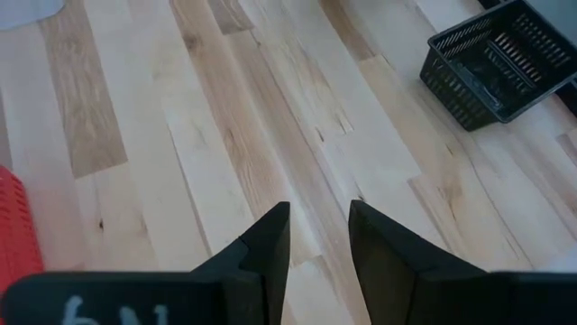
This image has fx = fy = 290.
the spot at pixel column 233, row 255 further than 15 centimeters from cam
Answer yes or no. no
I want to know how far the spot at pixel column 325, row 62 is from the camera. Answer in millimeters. 340 millimeters or so.
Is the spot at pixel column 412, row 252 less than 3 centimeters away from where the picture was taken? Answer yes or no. no
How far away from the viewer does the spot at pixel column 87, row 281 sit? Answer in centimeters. Roughly 3 centimeters.
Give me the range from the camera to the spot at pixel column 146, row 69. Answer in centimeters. It's about 31 centimeters away.
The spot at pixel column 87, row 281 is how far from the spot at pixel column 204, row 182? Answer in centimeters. Roughly 24 centimeters in a straight line.
